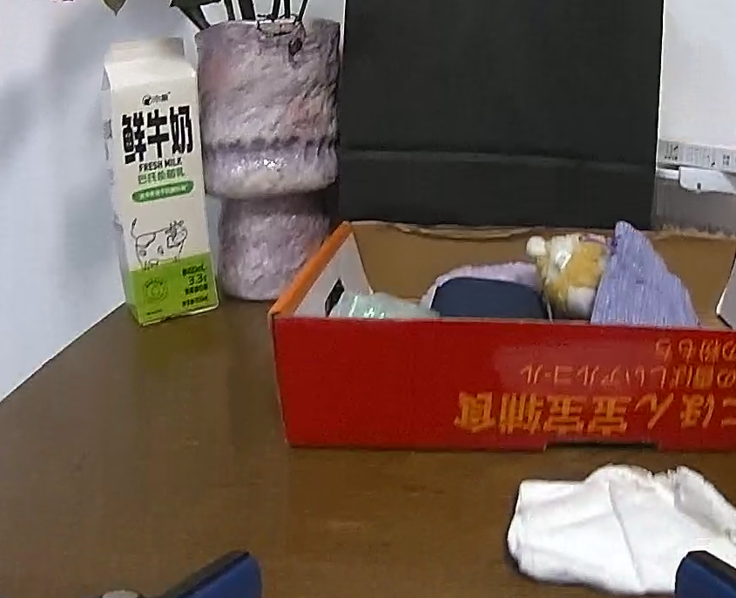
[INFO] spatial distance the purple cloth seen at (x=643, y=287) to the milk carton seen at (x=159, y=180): 14.5 in
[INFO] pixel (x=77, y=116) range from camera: 25.7 in
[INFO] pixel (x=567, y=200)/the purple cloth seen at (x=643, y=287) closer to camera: The purple cloth seen at (x=643, y=287)
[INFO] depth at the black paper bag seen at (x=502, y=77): 19.1 in
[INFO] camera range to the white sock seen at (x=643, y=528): 9.0 in
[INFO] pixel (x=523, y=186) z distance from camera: 19.8 in
